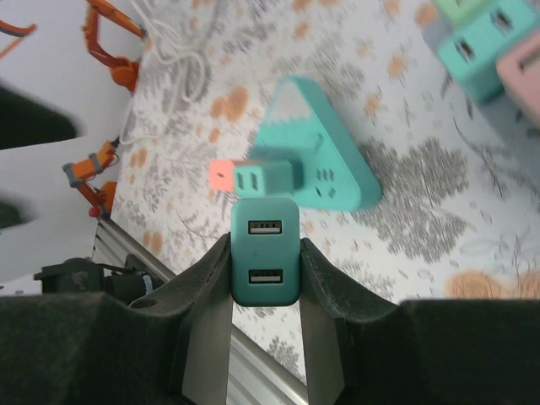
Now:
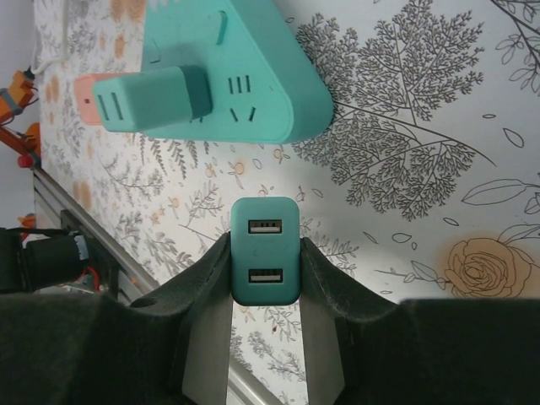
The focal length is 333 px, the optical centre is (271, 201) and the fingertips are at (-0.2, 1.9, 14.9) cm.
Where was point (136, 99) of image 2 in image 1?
[267, 178]
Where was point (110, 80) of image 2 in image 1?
[251, 165]
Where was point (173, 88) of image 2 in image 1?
[285, 173]
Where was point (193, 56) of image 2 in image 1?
[293, 154]
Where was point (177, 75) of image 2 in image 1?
[288, 165]
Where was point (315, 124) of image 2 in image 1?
[370, 201]
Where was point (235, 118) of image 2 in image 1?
[319, 194]
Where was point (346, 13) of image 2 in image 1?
[390, 140]
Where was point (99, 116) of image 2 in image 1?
[233, 186]
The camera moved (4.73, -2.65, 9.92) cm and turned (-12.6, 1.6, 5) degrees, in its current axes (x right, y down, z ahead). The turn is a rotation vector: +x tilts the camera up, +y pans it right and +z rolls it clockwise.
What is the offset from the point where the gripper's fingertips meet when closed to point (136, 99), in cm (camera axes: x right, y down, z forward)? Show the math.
Match in image 1: (267, 178)
Lens distortion: small
With the camera's turn undone = (267, 178) rotated by (12.6, -1.6, -5) degrees = (252, 103)
Shift in x = 252 − 136 = 116 px
Pixels from centre = 252 − 271 = -19 px
Depth = (focal length × move right − pixels from centre × move ahead) ÷ shift = (333 × 4.73 − (-19) × 9.92) ÷ 116 = (1575.09 − (-188.48)) ÷ 116 = 1763.57 ÷ 116 = 15.2 cm
Right of the camera = (x − centre x) × depth ÷ focal length = (136 − 271) × 15.2 ÷ 333 = -6.2 cm
Down from the camera = (y − centre y) × depth ÷ focal length = (99 − 201) × 15.2 ÷ 333 = -4.7 cm
From the fingertips = (right, down, depth) − fingertips = (-6.2, -4.7, 15.2) − (-0.2, 1.9, 14.9) = (-6.0, -6.6, 0.3) cm
Would the fingertips close on that exact spot? no
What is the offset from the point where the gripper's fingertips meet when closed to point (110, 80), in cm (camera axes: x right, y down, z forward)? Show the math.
Match in image 1: (251, 165)
Lens distortion: small
With the camera's turn undone = (251, 165) rotated by (12.6, -1.6, -5) degrees = (234, 90)
Shift in x = 234 − 110 = 124 px
Pixels from centre = 234 − 271 = -37 px
Depth = (focal length × move right − pixels from centre × move ahead) ÷ shift = (333 × 4.73 − (-37) × 9.92) ÷ 124 = (1575.09 − (-367.04)) ÷ 124 = 1942.13 ÷ 124 = 15.7 cm
Right of the camera = (x − centre x) × depth ÷ focal length = (110 − 271) × 15.7 ÷ 333 = -7.6 cm
Down from the camera = (y − centre y) × depth ÷ focal length = (80 − 201) × 15.7 ÷ 333 = -5.7 cm
From the fingertips = (right, down, depth) − fingertips = (-7.6, -5.7, 15.7) − (-0.2, 1.9, 14.9) = (-7.4, -7.6, 0.8) cm
Would the fingertips close on that exact spot? no
